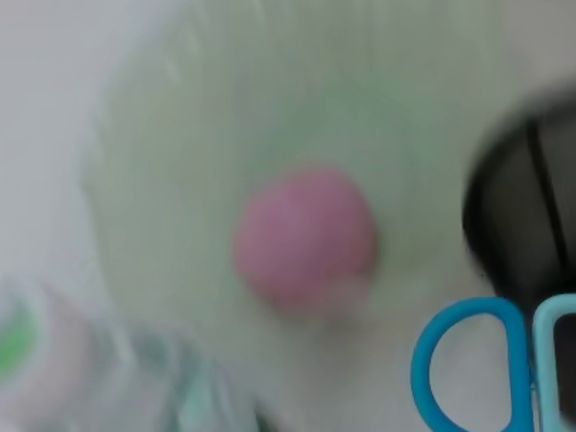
The z-distance from the camera to the surface at 228,269 is 0.435m.
The distance of the surface at 515,94 from the surface at 457,418 is about 0.168m.
Of the two, the surface at 36,178 and the surface at 330,242, the one nearest the camera is the surface at 330,242.
